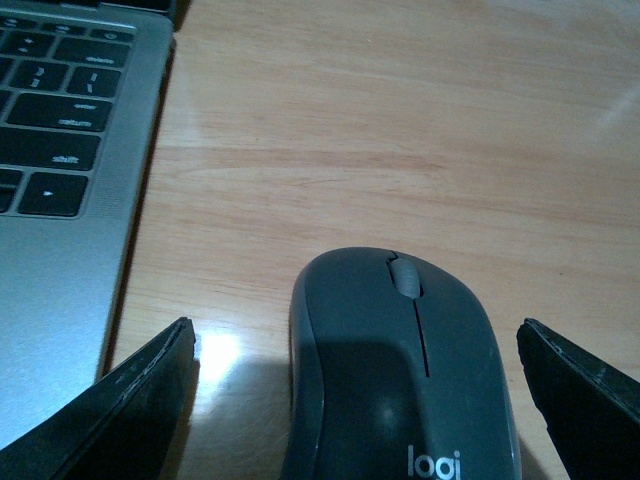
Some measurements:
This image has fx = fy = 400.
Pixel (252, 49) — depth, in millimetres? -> approx. 214 mm
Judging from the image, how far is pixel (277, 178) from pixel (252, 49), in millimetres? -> approx. 94 mm
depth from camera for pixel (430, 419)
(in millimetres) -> approx. 86 mm
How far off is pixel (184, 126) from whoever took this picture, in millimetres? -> approx. 172 mm
